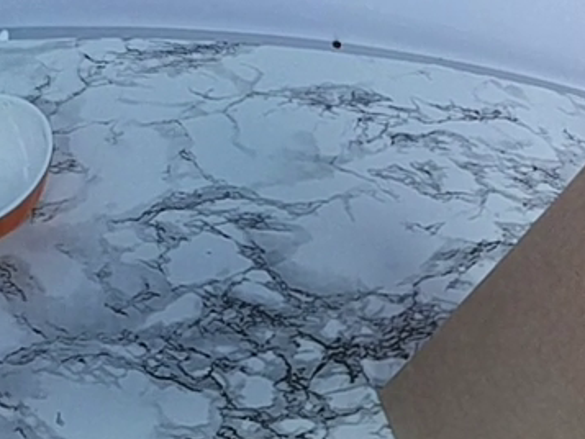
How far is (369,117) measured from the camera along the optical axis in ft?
1.606

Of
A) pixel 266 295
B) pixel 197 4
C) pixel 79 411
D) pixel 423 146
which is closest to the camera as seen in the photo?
pixel 79 411

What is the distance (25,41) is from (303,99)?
0.275 m

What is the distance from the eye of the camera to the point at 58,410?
0.975 ft

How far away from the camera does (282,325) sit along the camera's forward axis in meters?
0.355

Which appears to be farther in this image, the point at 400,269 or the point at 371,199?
the point at 371,199

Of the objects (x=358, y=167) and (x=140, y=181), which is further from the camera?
(x=358, y=167)

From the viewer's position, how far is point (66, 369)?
313 mm

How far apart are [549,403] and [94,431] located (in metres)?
0.247

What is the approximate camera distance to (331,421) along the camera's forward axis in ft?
1.054

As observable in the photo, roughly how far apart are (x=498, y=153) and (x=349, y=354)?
26.4 cm

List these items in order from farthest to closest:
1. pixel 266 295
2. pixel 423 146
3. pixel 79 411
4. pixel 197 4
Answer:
pixel 197 4
pixel 423 146
pixel 266 295
pixel 79 411

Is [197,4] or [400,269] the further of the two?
[197,4]

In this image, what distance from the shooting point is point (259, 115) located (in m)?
0.464

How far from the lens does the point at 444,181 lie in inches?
18.11

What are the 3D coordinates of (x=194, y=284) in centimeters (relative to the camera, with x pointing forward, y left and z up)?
(36.2, 6.5, -4.2)

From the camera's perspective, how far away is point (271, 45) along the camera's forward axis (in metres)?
0.526

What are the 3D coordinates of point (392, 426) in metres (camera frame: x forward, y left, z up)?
(0.323, -0.061, -0.129)

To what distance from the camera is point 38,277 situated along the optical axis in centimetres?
34.5

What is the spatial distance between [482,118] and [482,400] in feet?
1.188

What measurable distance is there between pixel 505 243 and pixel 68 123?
371 millimetres

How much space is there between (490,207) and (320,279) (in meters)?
0.174

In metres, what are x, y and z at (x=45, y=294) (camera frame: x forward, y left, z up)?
(0.339, 0.164, -0.044)
